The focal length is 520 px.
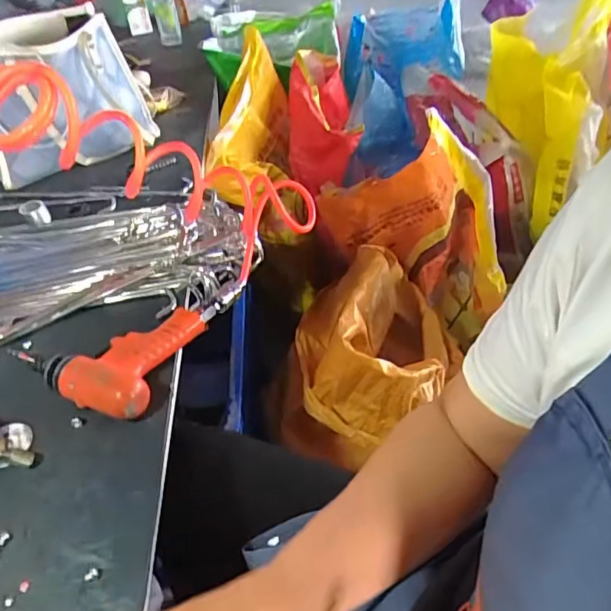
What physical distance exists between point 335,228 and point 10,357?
0.671m

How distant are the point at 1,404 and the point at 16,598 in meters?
0.202

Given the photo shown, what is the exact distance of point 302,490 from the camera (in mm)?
535

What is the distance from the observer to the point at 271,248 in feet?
3.714

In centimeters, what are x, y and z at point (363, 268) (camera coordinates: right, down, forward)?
(11.2, -7.2, 100.8)

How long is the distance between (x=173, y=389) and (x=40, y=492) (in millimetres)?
140

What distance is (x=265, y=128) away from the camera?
1053 mm

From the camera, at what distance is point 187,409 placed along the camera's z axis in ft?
3.371

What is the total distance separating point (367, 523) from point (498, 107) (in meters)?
1.083

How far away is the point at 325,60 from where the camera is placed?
1110 mm

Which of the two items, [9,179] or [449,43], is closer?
[9,179]

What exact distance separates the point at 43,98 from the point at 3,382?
28.3 cm

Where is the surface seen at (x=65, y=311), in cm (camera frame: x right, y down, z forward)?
(-28.4, 0.7, 62.0)

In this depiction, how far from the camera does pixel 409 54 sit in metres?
1.291

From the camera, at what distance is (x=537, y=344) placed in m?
0.293

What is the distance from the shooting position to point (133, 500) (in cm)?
43.3

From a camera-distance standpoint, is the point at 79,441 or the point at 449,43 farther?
the point at 449,43

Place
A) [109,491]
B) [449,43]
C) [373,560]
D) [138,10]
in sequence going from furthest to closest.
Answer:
1. [138,10]
2. [449,43]
3. [109,491]
4. [373,560]

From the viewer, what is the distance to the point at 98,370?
490 millimetres

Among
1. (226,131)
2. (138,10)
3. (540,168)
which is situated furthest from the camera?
(138,10)

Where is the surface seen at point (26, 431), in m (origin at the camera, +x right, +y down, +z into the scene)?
(-0.258, 0.117, 0.485)

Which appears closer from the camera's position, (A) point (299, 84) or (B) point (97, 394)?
(B) point (97, 394)

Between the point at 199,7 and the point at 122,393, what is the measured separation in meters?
1.320
